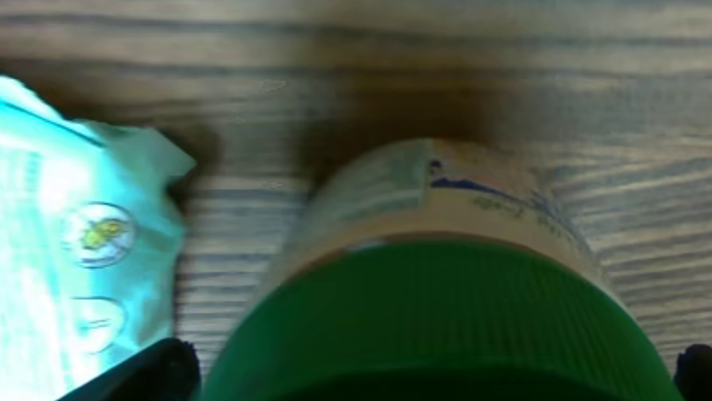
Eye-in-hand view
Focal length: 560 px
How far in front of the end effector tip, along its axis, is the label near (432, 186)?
0.4 inches
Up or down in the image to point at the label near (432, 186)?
Up
